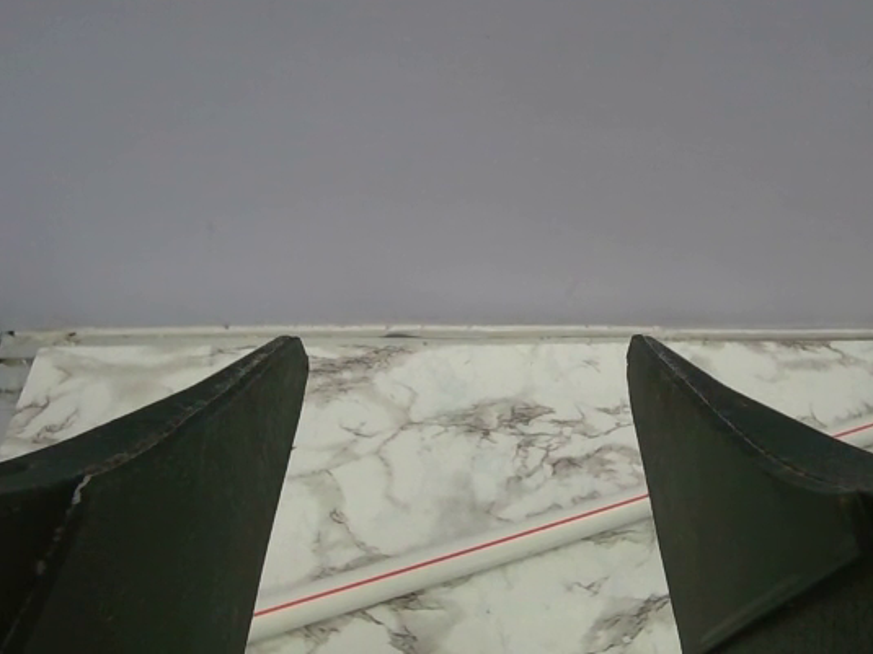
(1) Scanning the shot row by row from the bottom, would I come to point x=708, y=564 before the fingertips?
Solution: yes
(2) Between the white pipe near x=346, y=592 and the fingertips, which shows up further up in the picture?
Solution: the fingertips
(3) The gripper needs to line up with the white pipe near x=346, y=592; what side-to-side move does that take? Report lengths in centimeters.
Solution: left: 9.6
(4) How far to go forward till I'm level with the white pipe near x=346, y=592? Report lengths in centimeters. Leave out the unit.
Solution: 3.0
